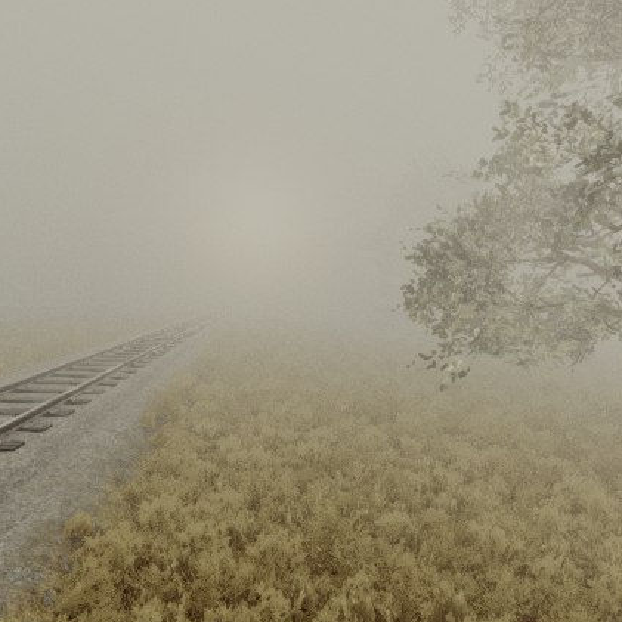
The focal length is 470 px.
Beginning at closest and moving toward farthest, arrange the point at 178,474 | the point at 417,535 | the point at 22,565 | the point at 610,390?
the point at 22,565, the point at 417,535, the point at 178,474, the point at 610,390

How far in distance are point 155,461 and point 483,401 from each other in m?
11.3

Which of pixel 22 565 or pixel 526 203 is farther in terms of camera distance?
pixel 526 203

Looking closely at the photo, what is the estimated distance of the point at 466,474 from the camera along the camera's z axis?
28.2 ft

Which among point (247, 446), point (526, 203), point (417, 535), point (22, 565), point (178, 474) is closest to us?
point (22, 565)

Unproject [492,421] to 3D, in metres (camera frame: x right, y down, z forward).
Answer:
(4.95, 3.06, 12.41)

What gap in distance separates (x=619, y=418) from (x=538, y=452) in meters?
4.67

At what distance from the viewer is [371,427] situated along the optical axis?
10076mm

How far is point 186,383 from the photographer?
507 inches

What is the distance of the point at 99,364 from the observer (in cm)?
1592

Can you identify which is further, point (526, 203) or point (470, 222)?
point (526, 203)

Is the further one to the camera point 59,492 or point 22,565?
point 59,492

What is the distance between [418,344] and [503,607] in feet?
97.0

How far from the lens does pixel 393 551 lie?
555 cm

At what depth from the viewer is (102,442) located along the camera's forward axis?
8.59 metres

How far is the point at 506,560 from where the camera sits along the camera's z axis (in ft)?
18.7

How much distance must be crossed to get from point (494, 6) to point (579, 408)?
1272cm

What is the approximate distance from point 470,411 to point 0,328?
27343mm

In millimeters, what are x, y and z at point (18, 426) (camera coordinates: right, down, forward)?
(-5205, 2111, 8489)

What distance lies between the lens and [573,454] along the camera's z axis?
9.90m
